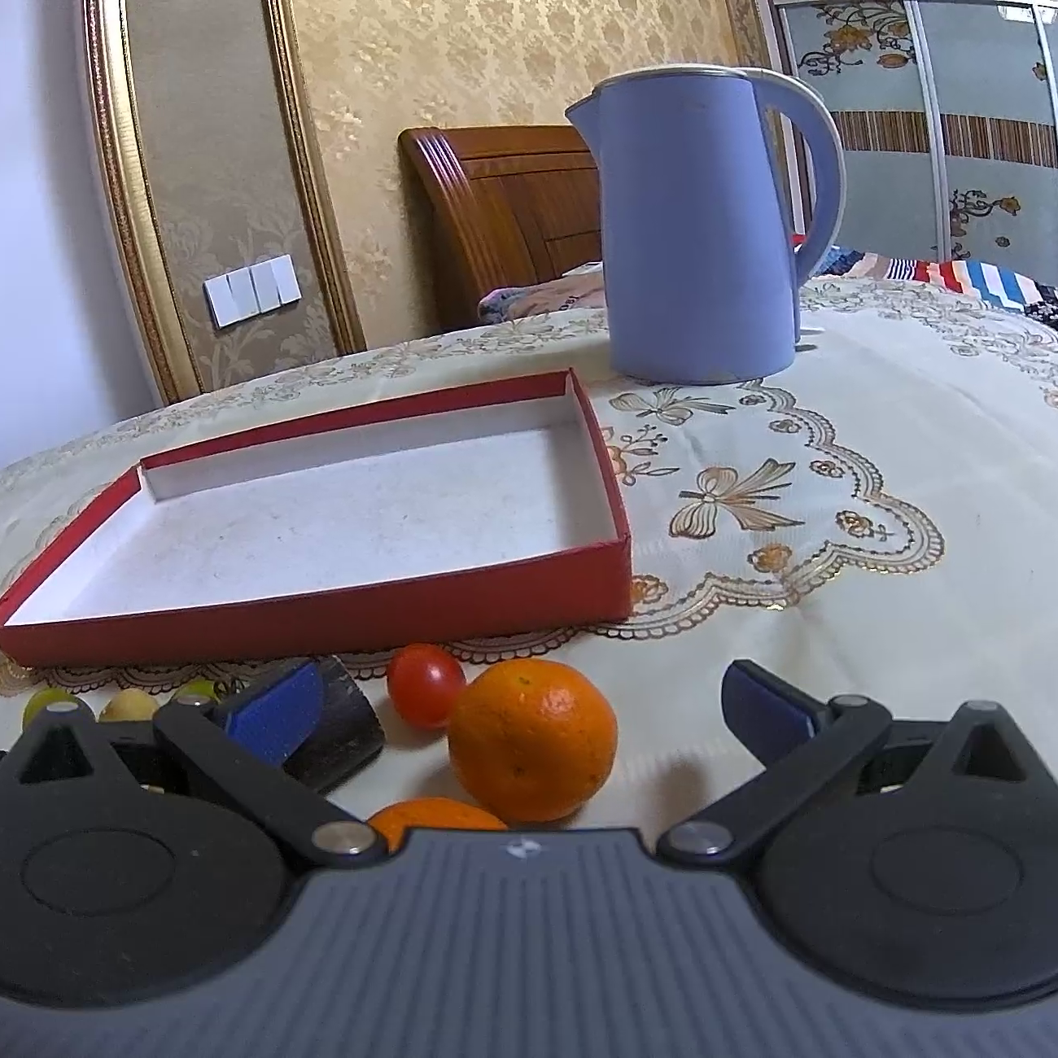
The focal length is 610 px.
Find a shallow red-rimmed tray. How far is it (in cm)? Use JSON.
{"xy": [468, 512], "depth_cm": 29.3}
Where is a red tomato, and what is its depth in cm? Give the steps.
Pixel: (423, 677)
Edges: (405, 720), (440, 647)
Apparent size = √((440 - 405)² + (720 - 647)²) = 81 px
Actual size ≈ 2.5 cm
Depth = focal length · actual size / apparent size = 610 · 2.5 / 81 = 18.8 cm
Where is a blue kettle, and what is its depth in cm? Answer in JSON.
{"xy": [703, 273], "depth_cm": 37.6}
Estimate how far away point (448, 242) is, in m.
1.21
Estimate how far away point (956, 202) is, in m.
2.29
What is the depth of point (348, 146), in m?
1.04
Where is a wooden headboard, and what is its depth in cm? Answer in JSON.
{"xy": [513, 192], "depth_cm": 126.3}
